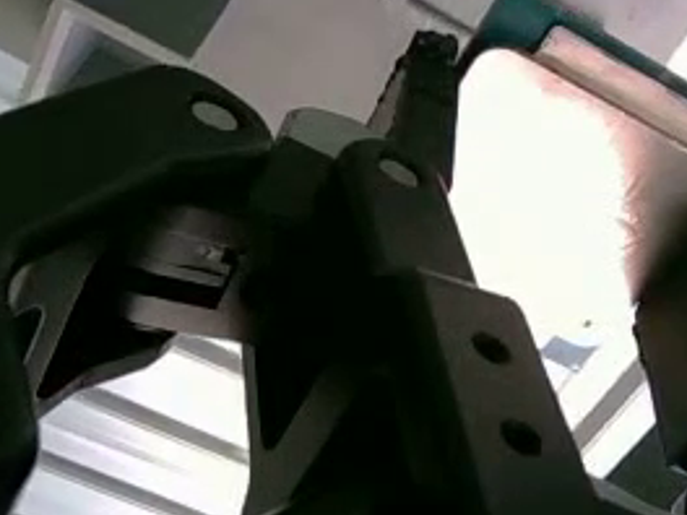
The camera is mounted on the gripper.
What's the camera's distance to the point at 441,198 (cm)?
10.7 cm.
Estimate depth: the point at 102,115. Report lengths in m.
0.103 m.
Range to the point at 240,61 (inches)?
11.3 in.
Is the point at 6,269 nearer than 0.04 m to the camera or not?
No.
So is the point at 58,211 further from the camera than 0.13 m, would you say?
No.
